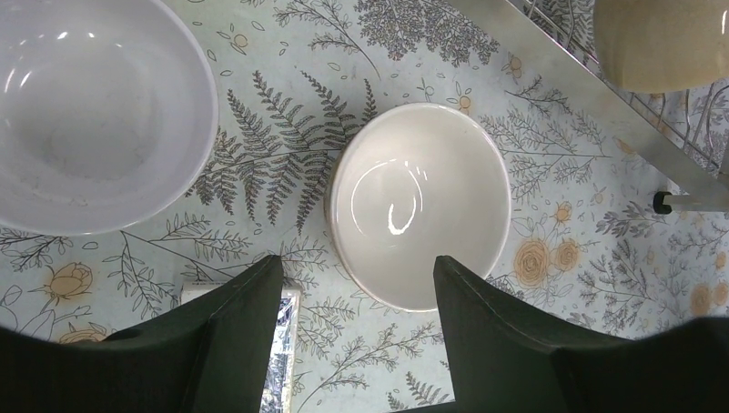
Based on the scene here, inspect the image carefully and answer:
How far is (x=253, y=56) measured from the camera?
0.234 m

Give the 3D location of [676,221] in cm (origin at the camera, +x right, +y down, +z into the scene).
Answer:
(32.8, 1.6, 40.5)

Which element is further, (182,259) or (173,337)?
(182,259)

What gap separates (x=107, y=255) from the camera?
0.208 metres

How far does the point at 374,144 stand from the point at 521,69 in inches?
6.18

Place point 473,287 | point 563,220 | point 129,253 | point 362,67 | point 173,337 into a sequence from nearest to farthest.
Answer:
1. point 173,337
2. point 473,287
3. point 129,253
4. point 362,67
5. point 563,220

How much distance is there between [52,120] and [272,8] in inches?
5.22

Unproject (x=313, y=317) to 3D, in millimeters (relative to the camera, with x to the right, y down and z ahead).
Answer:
(-33, 73, 254)

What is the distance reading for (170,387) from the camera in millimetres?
62

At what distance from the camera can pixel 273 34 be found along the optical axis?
238 millimetres

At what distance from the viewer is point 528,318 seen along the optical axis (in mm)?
83

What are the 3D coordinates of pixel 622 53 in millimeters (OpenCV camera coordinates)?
(149, -89, 224)

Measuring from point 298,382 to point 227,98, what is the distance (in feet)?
0.599

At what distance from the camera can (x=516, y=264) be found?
0.320 m

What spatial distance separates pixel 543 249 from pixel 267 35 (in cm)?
27.2

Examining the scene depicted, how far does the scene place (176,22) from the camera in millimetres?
171

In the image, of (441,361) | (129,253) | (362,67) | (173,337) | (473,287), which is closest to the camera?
(173,337)

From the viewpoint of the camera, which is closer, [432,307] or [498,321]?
[498,321]

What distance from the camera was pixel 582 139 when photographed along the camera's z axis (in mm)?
345

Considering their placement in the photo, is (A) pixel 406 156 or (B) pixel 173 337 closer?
(B) pixel 173 337

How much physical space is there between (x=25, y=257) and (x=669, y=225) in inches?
20.80

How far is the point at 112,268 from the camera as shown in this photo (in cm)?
20.9

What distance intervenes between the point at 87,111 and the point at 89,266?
8.1cm
